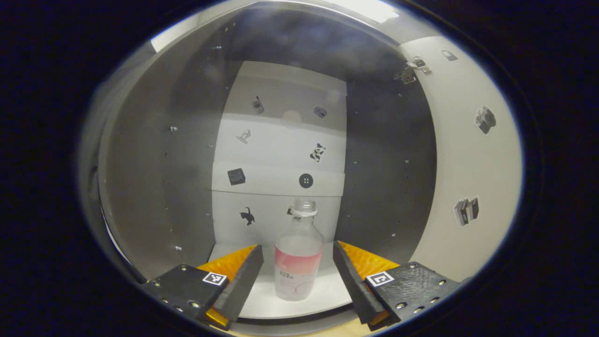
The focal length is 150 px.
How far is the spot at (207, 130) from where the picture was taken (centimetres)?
24.7
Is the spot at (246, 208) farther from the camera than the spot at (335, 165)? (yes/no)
no
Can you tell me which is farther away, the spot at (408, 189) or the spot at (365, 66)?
spot at (365, 66)
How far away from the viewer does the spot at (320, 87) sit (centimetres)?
41.8
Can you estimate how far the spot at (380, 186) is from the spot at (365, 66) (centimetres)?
38.6
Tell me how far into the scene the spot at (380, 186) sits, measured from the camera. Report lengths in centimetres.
29.4
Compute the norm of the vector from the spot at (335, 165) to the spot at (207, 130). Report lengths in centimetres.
34.8
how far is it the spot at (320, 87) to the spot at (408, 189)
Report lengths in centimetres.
42.4
